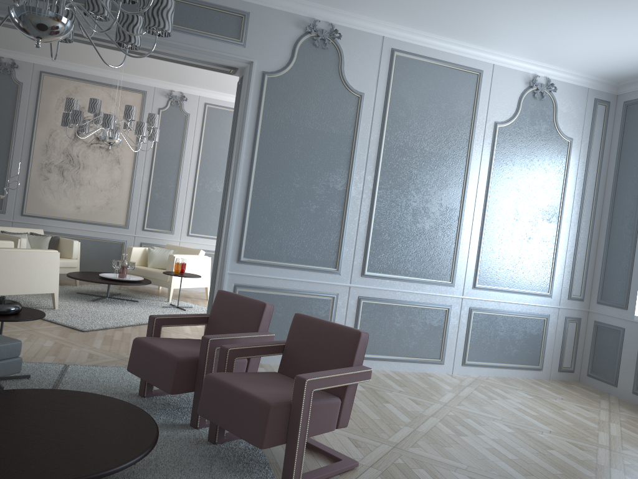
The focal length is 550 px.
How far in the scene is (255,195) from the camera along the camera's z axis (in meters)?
4.14

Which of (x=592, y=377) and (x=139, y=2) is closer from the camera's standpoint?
(x=139, y=2)

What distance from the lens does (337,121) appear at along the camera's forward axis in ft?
14.1

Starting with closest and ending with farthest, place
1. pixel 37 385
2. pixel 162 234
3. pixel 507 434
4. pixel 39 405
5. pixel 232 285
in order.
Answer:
pixel 39 405
pixel 37 385
pixel 507 434
pixel 232 285
pixel 162 234

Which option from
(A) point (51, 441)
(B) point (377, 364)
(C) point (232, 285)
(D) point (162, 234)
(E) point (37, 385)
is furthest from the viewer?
(D) point (162, 234)

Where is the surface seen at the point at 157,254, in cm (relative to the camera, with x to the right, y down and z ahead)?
(-201, 31, 688)

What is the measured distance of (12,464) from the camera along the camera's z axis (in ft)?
5.48

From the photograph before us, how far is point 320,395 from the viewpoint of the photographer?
96.8 inches

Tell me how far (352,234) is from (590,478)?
7.51 ft

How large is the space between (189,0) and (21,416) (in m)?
3.01

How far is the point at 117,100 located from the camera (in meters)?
7.24

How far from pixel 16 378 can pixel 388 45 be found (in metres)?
3.48

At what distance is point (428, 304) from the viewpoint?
4600mm

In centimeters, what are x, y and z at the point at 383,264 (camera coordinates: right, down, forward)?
(52, 28, 447)

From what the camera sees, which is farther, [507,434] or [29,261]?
[29,261]

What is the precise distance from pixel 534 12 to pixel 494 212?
1.66 m

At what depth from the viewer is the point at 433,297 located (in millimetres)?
4617

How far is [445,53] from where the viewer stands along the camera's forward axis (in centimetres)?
456

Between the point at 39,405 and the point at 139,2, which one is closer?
the point at 39,405

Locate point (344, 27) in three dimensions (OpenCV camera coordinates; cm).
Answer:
(20, -158, 430)

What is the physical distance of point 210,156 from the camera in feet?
25.0

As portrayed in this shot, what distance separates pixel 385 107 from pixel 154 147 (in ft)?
13.2

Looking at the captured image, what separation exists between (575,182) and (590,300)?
110 cm
